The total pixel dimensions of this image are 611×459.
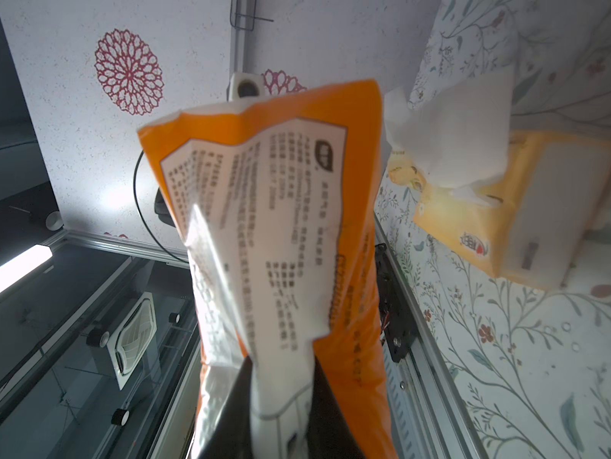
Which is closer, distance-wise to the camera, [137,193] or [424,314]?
[424,314]

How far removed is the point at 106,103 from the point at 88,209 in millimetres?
334

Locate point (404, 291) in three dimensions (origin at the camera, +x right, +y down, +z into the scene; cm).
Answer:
(15.1, 8.8, 41.7)

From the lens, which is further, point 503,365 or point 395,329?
point 395,329

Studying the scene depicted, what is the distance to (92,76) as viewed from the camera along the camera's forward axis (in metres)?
0.578

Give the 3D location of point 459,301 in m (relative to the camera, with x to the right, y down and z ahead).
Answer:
(0.164, 0.072, 0.297)

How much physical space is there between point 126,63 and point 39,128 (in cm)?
34.0

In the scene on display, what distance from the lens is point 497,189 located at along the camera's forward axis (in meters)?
0.192

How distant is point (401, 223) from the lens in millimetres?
466

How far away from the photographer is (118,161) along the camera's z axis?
2.217 feet

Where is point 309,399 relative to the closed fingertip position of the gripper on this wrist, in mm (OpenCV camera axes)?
(10, -5, -23)

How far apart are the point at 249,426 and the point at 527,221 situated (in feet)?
0.681

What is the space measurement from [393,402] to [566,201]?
326 mm

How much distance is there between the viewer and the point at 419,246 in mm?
397

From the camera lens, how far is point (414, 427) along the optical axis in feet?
1.090

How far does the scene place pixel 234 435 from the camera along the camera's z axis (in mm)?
60

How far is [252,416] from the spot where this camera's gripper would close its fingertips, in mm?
27

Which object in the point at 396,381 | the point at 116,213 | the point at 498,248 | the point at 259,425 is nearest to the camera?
the point at 259,425

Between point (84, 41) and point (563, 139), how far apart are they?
855 mm

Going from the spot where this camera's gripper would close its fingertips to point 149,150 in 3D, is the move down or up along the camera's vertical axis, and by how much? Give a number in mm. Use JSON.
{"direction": "up", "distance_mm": 74}

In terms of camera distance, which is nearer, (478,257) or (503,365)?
(478,257)

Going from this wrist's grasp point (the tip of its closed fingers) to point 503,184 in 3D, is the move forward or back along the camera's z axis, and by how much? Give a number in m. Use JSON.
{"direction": "forward", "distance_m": 0.093}

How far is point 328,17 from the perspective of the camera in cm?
54.1

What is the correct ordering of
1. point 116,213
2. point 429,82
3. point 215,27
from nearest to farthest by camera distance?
point 429,82, point 215,27, point 116,213

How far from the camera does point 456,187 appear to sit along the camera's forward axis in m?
0.218

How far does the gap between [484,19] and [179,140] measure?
16.49 inches

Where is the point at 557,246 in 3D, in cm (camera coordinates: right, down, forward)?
(16.8, 1.0, 19.1)
